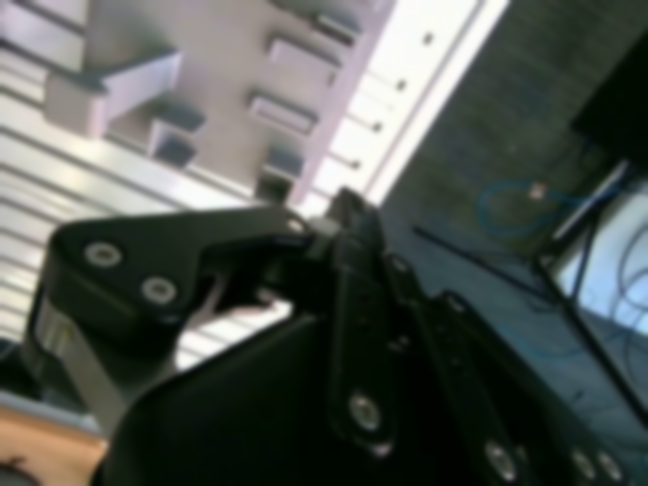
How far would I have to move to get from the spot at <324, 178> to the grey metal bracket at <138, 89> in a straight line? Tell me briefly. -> Approximately 17.4cm.
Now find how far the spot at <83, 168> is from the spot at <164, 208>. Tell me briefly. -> Around 8.4cm, point to point.
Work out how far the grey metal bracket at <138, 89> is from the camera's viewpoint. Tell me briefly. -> The grey metal bracket at <138, 89> sits about 27.1cm away.
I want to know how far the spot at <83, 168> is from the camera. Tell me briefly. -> 38.7cm or so.
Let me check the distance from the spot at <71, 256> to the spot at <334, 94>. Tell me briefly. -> It comes to 29.4cm.
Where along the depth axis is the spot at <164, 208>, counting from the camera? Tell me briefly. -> Roughly 40.5cm.
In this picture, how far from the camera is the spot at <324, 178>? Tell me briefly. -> It's 38.1cm away.
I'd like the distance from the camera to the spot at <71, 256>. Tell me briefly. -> 7.3cm or so.
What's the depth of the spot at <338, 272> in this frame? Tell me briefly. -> The camera is 10.2cm from the spot at <338, 272>.
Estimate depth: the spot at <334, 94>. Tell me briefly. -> That's 33.3cm.
